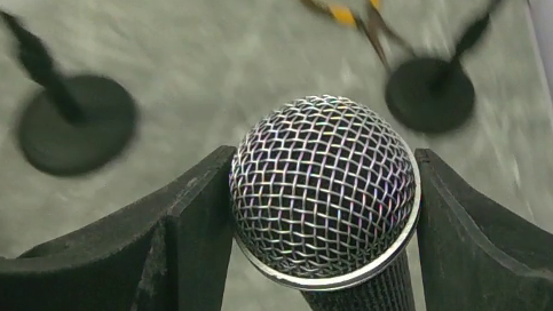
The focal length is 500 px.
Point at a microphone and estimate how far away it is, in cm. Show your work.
Location: (325, 188)
Edges: (235, 234), (412, 232)
Apparent size = sqrt((412 - 235)^2 + (234 - 232)^2) = 177 px
True size: about 4.4 cm
Distance from the camera = focal length * true size / apparent size = 500 * 4.4 / 177 = 12.4 cm
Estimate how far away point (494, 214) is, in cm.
9.2
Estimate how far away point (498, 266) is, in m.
0.064
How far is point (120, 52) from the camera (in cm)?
54.1
